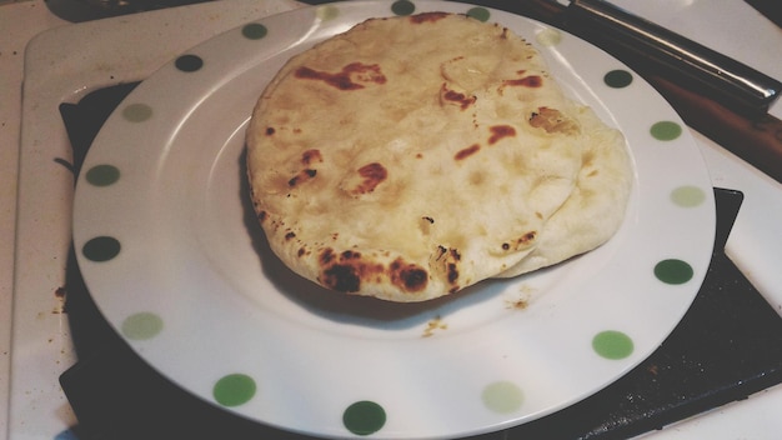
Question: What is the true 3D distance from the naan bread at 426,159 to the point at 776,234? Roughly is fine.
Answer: About 178 mm.

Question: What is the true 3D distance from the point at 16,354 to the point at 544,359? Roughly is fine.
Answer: About 223 mm.

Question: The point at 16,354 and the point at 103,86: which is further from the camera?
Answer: The point at 103,86.

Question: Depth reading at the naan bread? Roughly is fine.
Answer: About 500 mm.

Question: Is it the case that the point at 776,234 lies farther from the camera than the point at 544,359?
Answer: Yep.

